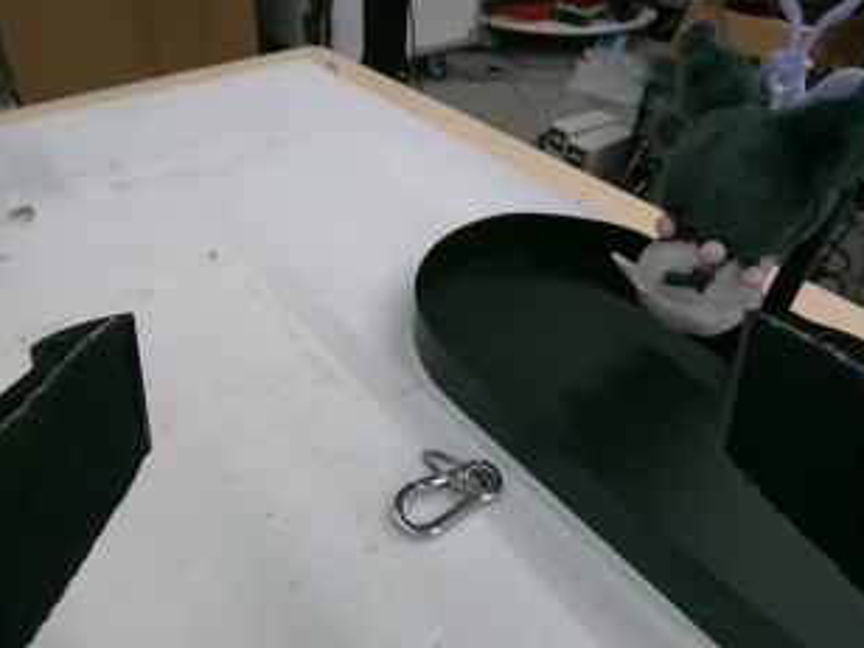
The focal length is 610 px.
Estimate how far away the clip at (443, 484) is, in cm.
26.0
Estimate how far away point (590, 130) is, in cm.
172.2
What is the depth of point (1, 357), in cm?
32.1
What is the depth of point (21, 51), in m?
1.700
